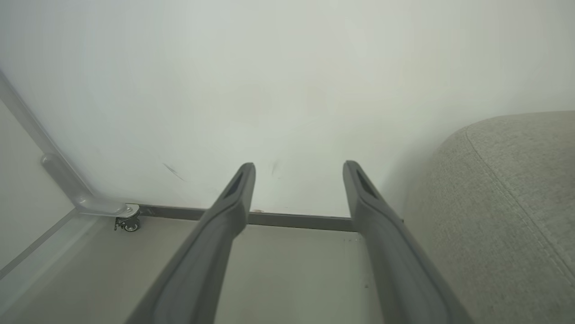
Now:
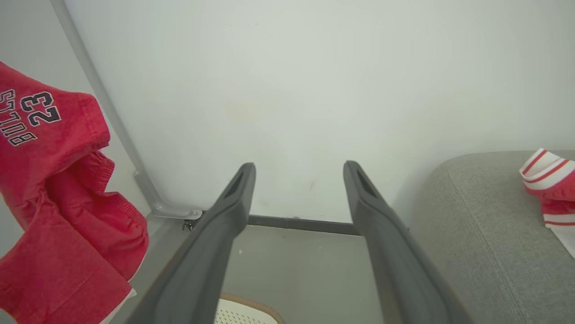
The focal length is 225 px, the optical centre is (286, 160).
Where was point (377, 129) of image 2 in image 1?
[361, 84]
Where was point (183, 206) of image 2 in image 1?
[118, 200]
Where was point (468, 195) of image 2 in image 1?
[519, 182]
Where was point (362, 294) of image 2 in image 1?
[340, 313]
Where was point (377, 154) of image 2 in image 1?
[360, 122]
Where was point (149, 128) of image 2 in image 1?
[50, 97]
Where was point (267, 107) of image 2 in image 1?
[197, 55]
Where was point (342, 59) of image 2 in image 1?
out of view
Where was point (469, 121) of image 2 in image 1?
[498, 66]
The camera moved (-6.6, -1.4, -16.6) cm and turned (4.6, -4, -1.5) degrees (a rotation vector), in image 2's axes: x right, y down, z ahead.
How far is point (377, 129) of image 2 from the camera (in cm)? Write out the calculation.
Match in image 1: (361, 84)
Lens distortion: small
Corrected for the turn = (361, 84) rotated by (-4.6, 4, 1.5) degrees = (379, 104)
Disparity in y = 104 - 129 = -25 px
Pixels from centre = 104 - 160 = -56 px
Depth = (focal length * move down - pixels from centre * move ahead) / disparity = (225 * (-1.4) - (-56) * (-16.6)) / (-25) = (-315 - 929.6) / (-25) = -1244.6 / (-25) = 49.8 cm
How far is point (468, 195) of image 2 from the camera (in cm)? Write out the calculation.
Match in image 1: (519, 182)
Lens distortion: too large to triangulate
Depth by eye ≈ 33.1 cm
